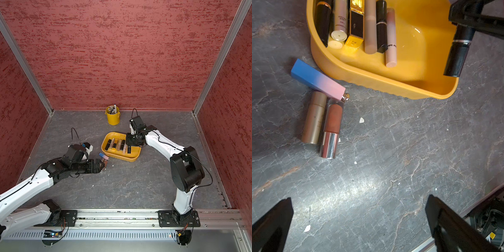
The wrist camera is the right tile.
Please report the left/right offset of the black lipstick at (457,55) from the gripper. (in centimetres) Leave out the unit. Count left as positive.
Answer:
-12.4
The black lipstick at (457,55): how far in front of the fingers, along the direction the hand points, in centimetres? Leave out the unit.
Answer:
13.5
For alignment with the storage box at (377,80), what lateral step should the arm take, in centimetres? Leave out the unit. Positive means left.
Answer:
-2.2
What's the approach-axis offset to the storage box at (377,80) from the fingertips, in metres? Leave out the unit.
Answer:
0.116
